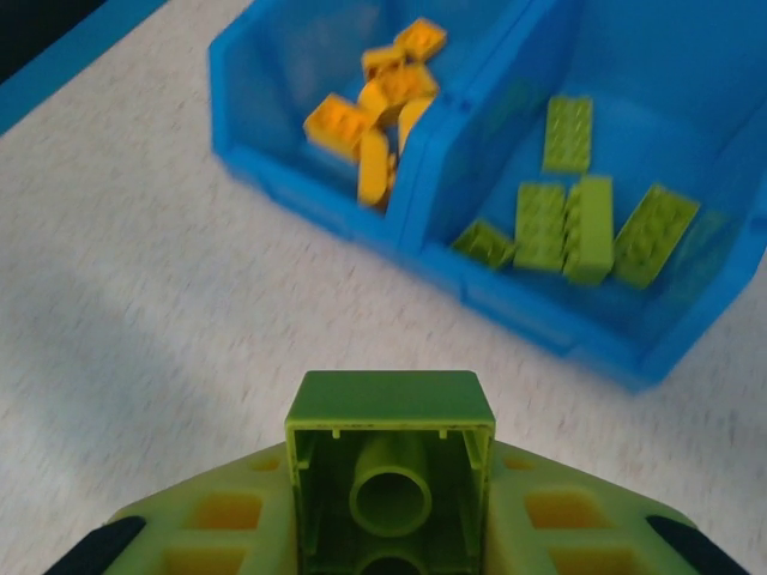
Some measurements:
At a constant speed, which of the green brick @ (390,446) or the light green lego @ (659,222) would the camera reach later if heading straight for it?
Answer:
The light green lego.
Which side of the light green lego @ (659,222), right or left in the camera view, faces away from the green brick @ (390,446)?
Answer:
Right.
Counting items across the picture from one side, which side, right or left, should you count from for the light green lego @ (659,222) to be counted before the green brick @ (390,446)?
Answer:
Right.
